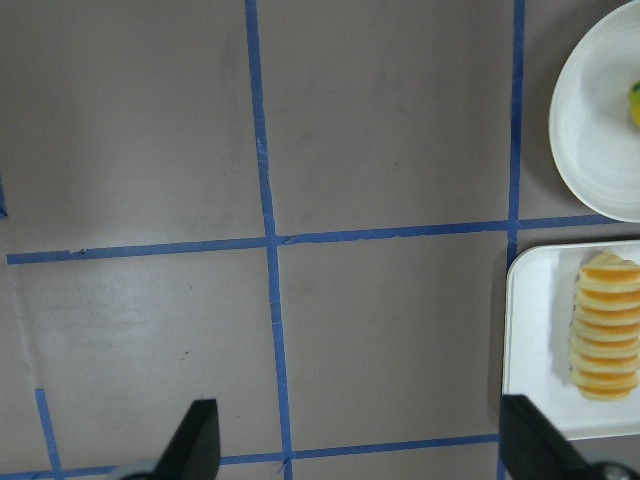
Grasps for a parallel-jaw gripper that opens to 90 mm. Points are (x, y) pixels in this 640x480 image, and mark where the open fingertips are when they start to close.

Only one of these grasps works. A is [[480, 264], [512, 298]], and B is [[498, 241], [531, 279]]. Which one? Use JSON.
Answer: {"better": "B", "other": "slips"}

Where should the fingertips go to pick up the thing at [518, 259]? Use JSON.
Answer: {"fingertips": [[508, 247], [528, 266]]}

